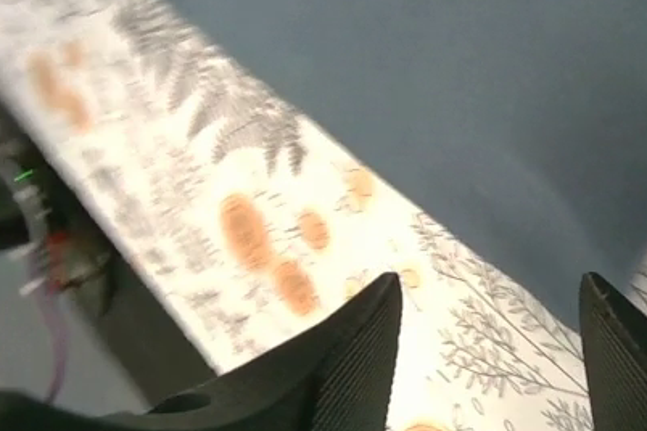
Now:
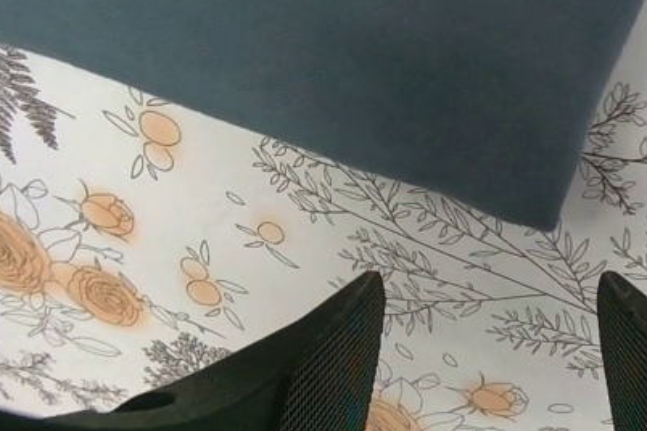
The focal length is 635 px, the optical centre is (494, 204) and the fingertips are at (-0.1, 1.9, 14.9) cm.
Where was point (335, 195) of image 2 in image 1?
[457, 265]
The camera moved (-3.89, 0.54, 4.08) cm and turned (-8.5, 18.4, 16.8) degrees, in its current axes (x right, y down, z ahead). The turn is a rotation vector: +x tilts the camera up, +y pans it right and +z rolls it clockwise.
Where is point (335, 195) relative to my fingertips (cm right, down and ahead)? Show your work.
Match in image 1: (457, 265)
Lens distortion: small
Corrected for the turn = (457, 265) rotated by (8.5, -18.4, -16.8) degrees = (251, 212)
Disparity in x = 251 - 335 = -84 px
Pixels from centre = 251 - 494 = -243 px
Depth = (focal length * move right - pixels from centre * move ahead) / disparity = (635 * (-3.89) - (-243) * 4.08) / (-84) = (-2470.15 - (-991.44)) / (-84) = -1478.71 / (-84) = 17.6 cm
Right of the camera = (x - centre x) * depth / focal length = (335 - 494) * 17.6 / 635 = -4.4 cm
Down from the camera = (y - centre y) * depth / focal length = (195 - 204) * 17.6 / 635 = -0.2 cm
Offset = (right, down, depth) - fingertips = (-4.4, -0.2, 17.6) - (-0.1, 1.9, 14.9) = (-4.3, -2.1, 2.7) cm
Between the fingers? no
